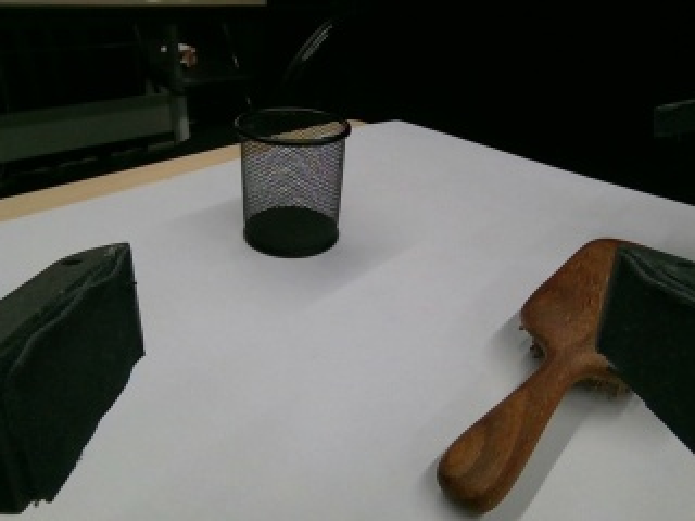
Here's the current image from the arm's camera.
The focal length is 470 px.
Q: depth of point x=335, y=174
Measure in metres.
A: Roughly 0.366 metres
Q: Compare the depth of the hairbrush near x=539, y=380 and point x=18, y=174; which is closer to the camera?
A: The hairbrush near x=539, y=380
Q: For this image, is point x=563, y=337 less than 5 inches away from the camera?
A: No
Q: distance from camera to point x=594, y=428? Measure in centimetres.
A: Roughly 26.0 centimetres
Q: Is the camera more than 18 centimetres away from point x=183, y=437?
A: Yes
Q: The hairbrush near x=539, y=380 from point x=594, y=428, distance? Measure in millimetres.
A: Roughly 50 millimetres
